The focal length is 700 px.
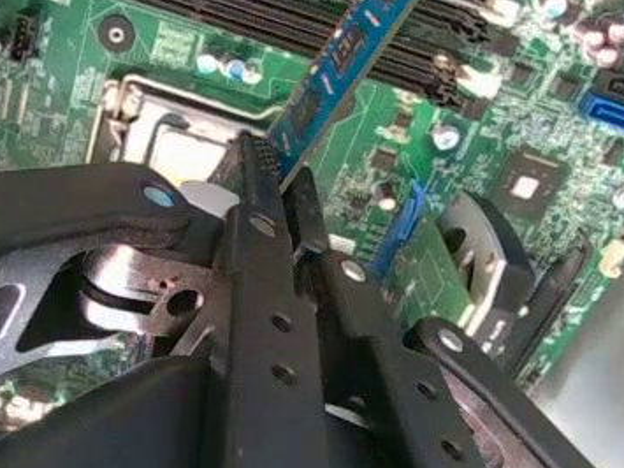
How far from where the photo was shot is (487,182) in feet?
0.821

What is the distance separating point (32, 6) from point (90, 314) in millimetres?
147

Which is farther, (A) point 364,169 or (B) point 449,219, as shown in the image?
(A) point 364,169

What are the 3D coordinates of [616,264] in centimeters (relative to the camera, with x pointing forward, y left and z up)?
(26.4, -10.7, -1.1)

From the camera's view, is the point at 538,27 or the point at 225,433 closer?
the point at 225,433

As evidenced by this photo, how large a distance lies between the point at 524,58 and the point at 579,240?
68 millimetres

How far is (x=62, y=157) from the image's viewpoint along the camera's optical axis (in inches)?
9.37

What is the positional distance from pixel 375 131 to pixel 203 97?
0.059 meters

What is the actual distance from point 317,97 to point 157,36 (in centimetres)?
8.8

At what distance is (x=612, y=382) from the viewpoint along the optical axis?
0.262 metres

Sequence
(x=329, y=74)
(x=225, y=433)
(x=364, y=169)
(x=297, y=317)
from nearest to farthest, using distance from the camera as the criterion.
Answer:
(x=225, y=433) < (x=297, y=317) < (x=329, y=74) < (x=364, y=169)

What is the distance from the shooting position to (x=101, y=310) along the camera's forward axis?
0.108 meters

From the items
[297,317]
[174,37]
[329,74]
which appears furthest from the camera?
[174,37]

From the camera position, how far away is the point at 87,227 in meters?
0.095

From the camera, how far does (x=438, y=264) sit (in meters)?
0.212

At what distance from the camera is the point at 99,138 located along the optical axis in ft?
0.762

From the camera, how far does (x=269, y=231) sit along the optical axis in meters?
0.120

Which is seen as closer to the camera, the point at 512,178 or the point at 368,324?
the point at 368,324

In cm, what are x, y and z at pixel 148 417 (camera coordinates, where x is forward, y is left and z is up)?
(7.6, 1.8, -2.1)

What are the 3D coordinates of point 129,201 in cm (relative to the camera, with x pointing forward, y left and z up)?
(10.5, 2.8, 0.5)

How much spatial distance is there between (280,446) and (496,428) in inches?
1.97

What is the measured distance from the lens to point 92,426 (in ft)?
0.233

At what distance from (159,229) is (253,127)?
0.431 feet
